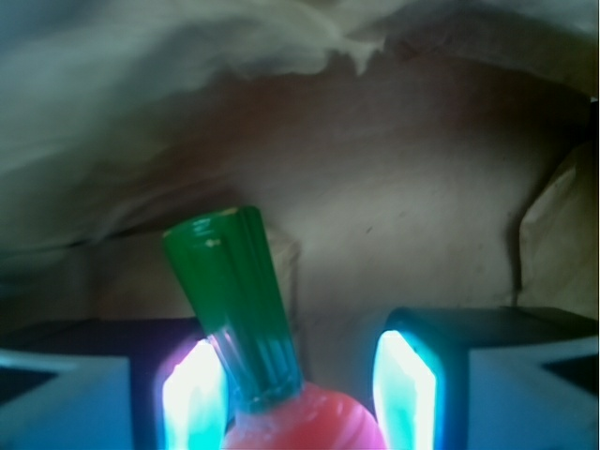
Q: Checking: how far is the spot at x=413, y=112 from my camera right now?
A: That's 13 cm.
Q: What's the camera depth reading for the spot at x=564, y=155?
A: Estimated at 12 cm.
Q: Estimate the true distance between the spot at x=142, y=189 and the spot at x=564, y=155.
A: It's about 19 cm.
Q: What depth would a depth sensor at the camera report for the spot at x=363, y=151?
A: Maybe 14 cm.
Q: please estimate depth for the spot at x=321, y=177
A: The spot at x=321, y=177 sits about 14 cm away.
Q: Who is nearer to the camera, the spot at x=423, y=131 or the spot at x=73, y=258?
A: That would be the spot at x=423, y=131.
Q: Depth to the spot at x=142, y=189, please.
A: Depth: 14 cm.
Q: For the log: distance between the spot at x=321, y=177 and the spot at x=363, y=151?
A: Straight line: 2 cm.
